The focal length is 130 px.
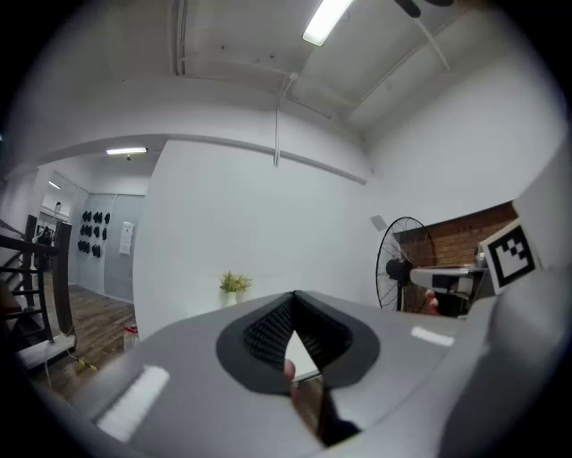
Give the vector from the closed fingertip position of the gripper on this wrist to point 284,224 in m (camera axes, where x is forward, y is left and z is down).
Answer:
(0.962, 0.028, -0.089)

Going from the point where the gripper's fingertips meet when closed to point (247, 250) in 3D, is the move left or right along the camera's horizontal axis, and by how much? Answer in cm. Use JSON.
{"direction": "left", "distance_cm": 28.9}

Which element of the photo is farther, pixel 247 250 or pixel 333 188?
pixel 333 188

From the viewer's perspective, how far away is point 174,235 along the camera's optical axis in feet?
2.468

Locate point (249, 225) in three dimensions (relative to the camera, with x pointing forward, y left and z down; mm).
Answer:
(965, 273, -19)

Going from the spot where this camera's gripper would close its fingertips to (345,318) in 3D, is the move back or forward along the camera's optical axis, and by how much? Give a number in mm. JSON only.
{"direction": "back", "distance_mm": 42}

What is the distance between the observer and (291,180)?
3.946ft

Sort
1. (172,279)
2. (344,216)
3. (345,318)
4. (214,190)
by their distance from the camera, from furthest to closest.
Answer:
(344,216) > (214,190) > (172,279) > (345,318)

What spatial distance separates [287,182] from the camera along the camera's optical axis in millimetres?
1177

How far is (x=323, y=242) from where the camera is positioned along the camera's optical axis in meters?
1.169

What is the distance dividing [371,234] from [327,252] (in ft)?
2.373

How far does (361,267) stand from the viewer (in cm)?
128.7

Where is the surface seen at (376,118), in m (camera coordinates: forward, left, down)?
(1.516, -1.389, -1.712)

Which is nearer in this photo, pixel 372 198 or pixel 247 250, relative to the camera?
pixel 247 250

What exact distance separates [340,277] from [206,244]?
1138mm

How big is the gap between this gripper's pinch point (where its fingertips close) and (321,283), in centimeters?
108.3

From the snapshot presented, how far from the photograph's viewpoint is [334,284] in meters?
1.122

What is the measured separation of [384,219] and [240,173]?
174.0cm

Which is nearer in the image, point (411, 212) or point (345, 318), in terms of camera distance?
point (345, 318)

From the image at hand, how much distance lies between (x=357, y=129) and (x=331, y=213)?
1.767 meters

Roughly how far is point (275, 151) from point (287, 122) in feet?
1.727

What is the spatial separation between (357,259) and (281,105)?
207.4 centimetres

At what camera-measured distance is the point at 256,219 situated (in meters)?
0.992

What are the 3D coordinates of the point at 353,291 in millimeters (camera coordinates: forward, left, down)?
(1185, -654, 620)

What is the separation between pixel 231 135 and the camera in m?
1.014

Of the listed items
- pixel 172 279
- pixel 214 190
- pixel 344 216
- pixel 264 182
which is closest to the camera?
pixel 172 279

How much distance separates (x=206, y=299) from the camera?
74.2 centimetres
